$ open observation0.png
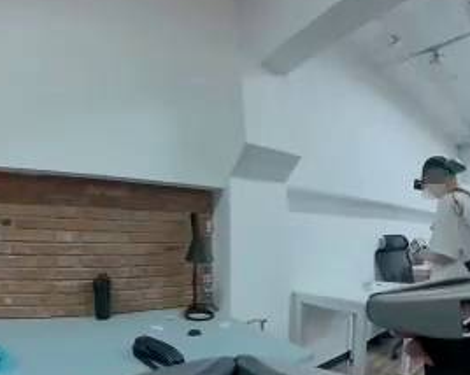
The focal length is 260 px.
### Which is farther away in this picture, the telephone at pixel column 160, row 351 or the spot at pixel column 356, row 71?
The spot at pixel column 356, row 71.

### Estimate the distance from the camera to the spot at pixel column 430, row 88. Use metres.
3.26 m.

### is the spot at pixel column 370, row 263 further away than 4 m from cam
No.

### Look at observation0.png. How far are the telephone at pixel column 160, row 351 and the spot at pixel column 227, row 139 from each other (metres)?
1.09 m.

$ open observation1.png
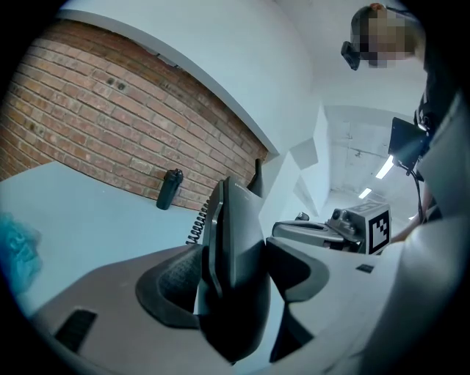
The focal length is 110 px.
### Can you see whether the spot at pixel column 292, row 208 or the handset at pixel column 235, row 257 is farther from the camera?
The spot at pixel column 292, row 208.

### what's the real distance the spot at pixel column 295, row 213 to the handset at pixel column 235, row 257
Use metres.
2.45 m.

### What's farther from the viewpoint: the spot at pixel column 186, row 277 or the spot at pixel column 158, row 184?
The spot at pixel column 158, row 184.

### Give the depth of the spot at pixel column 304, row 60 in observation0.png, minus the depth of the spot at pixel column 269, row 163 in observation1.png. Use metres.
0.55 m.

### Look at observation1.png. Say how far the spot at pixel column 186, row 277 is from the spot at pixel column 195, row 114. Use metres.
0.66 m.

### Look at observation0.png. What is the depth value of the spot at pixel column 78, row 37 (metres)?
1.15 m.

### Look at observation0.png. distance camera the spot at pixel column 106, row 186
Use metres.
1.24 m.

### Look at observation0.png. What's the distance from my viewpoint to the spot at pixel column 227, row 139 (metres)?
1.45 m.

